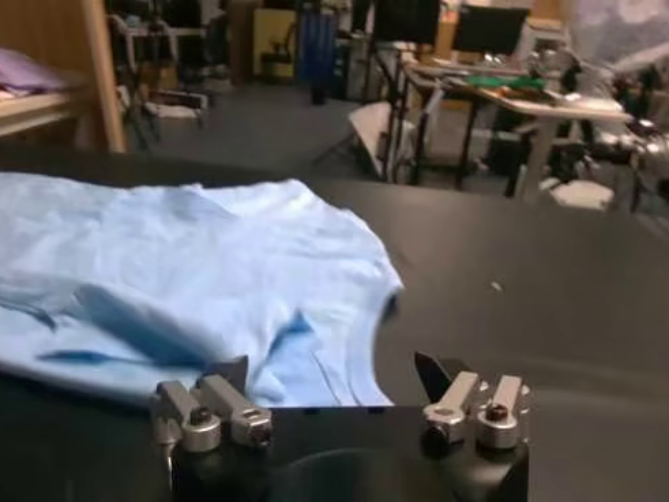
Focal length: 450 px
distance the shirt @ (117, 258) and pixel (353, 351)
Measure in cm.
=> ~22.9 cm
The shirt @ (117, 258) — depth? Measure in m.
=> ~0.388 m
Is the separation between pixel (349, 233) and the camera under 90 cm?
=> Yes
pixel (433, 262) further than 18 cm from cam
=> Yes
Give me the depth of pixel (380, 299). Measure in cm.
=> ~36.8 cm
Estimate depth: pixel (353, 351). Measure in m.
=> ~0.308 m
